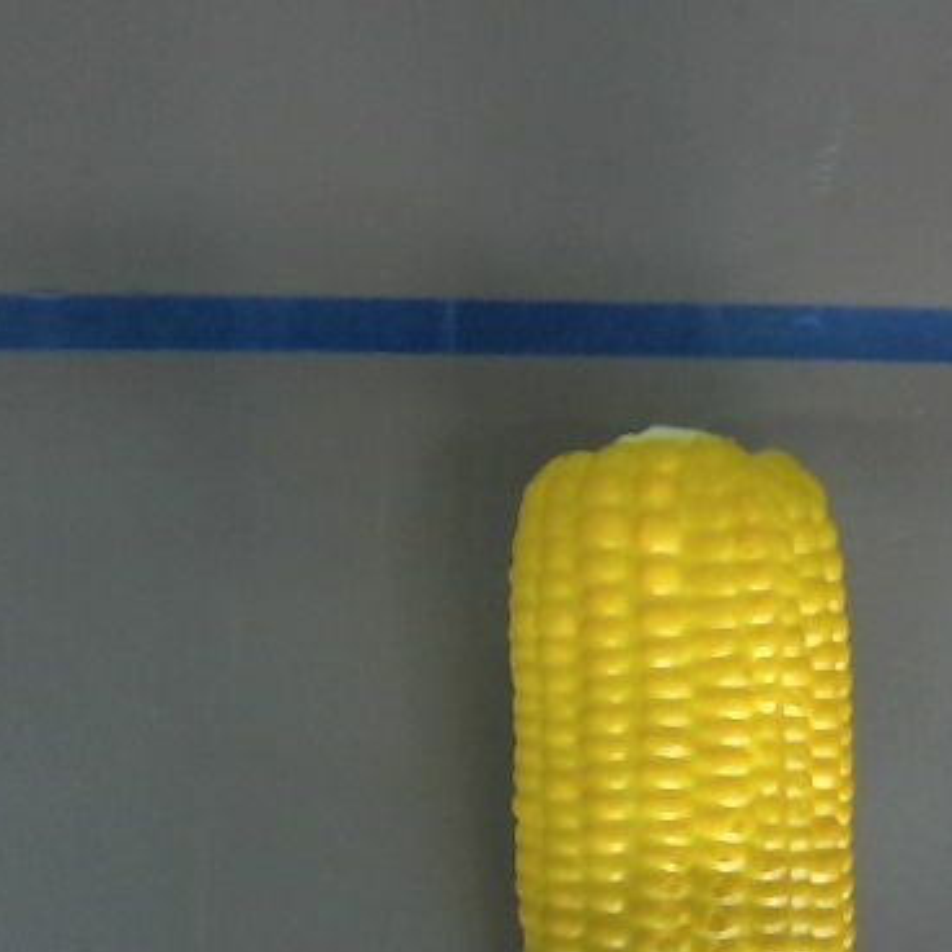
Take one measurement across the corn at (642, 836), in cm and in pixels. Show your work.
Physical size ≈ 4.8 cm
Edges: (518, 840), (849, 832)
Size in pixels = sqrt((849 - 518)^2 + (840 - 832)^2) = 331 px
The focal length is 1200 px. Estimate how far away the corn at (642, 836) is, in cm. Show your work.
Distance from the camera = focal length * physical size / size in pixels = 1200 * 4.8 / 331 = 17.4 cm
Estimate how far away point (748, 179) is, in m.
0.210
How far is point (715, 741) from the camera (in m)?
0.162
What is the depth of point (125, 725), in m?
0.201
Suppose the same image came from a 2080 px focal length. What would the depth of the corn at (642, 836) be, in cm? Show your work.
Distance from the camera = focal length * physical size / size in pixels = 2080 * 4.8 / 331 = 30.2 cm
